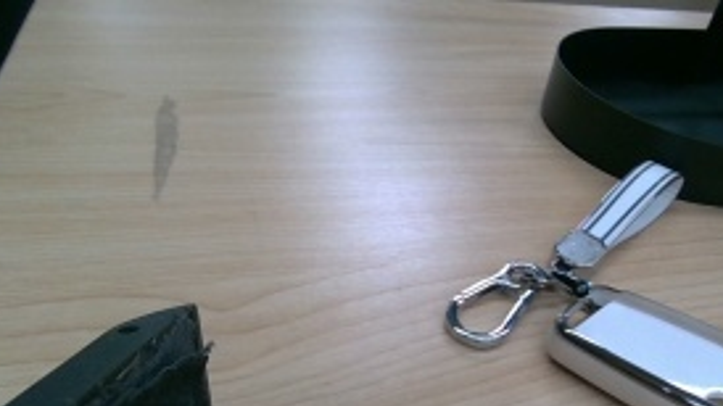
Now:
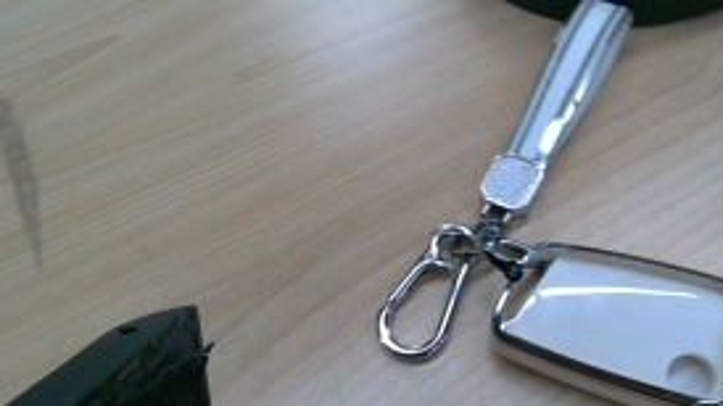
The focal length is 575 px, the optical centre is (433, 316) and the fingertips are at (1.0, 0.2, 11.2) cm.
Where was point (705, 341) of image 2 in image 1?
out of view
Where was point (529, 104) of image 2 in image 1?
[599, 207]
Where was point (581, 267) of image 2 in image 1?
[636, 312]
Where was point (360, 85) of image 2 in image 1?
[463, 171]
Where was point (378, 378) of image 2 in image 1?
[437, 351]
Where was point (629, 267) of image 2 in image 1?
[676, 320]
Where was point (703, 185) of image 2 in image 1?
out of view
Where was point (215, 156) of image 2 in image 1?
[332, 177]
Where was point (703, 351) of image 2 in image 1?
out of view
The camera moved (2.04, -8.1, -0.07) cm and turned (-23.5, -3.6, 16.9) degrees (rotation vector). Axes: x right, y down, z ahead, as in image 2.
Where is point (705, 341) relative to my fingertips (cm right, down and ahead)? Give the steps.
Same point in image 1: out of view, so can't triangulate
Depth by eye ≈ 15.1 cm
Right of the camera = (x − centre x) × depth ÷ focal length = (705 − 433) × 15.1 ÷ 575 = 7.1 cm
Down from the camera = (y − centre y) × depth ÷ focal length = (341 − 316) × 15.1 ÷ 575 = 0.7 cm
From the fingertips = (right, down, depth) − fingertips = (7.1, 0.7, 15.1) − (1.0, 0.2, 11.2) = (6.1, 0.5, 3.9) cm
Between the fingers? no
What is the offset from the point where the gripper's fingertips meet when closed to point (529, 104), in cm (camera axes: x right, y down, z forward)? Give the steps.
Same point in image 1: (599, 207)
Lens distortion: small
Corrected for the turn = (599, 207) rotated by (23.5, 3.6, -16.9) degrees = (590, -143)
Parallax in y = -143 − 104 = -247 px
Pixels from centre = -143 − 316 = -459 px
Depth = (focal length × move down − pixels from centre × move ahead) ÷ parallax = (575 × (-8.1) − (-459) × (-0.07)) ÷ (-247) = (-4657.5 − 32.13) ÷ (-247) = -4689.63 ÷ (-247) = 19.0 cm
Right of the camera = (x − centre x) × depth ÷ focal length = (529 − 433) × 19.0 ÷ 575 = 3.2 cm
Down from the camera = (y − centre y) × depth ÷ focal length = (104 − 316) × 19.0 ÷ 575 = -7.0 cm
From the fingertips = (right, down, depth) − fingertips = (3.2, -7.0, 19.0) − (1.0, 0.2, 11.2) = (2.2, -7.2, 7.8) cm
Between the fingers? no
